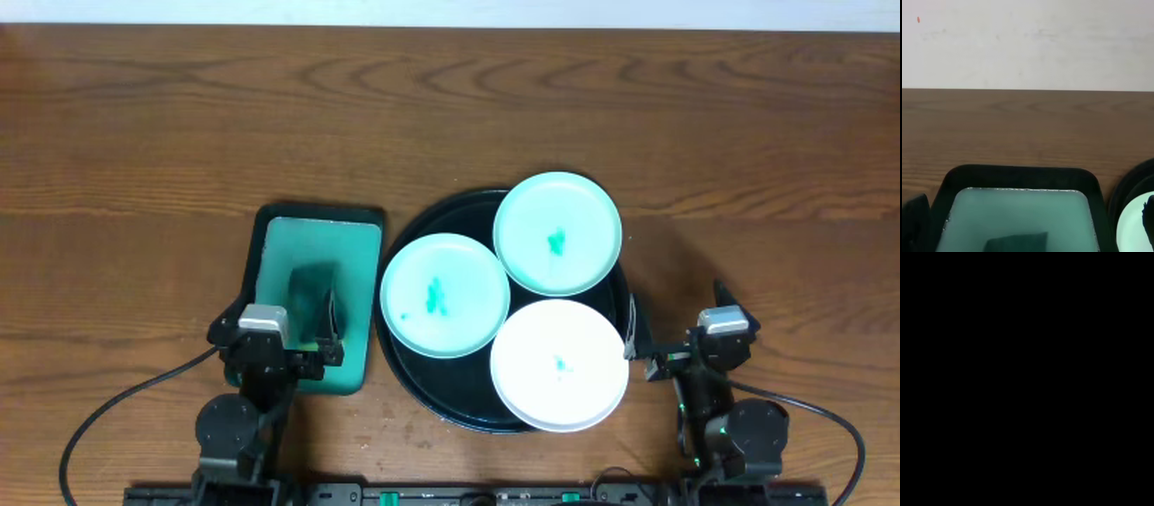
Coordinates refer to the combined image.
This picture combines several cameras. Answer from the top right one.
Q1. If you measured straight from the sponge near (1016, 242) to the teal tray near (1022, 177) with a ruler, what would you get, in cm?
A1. 8.7 centimetres

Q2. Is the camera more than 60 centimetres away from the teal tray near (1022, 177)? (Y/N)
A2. N

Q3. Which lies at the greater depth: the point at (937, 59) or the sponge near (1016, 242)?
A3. The point at (937, 59)

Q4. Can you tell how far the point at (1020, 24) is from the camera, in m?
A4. 0.537 metres

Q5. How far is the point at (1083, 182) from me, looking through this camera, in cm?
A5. 30.5 centimetres

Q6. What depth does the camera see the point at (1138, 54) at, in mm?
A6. 591 millimetres

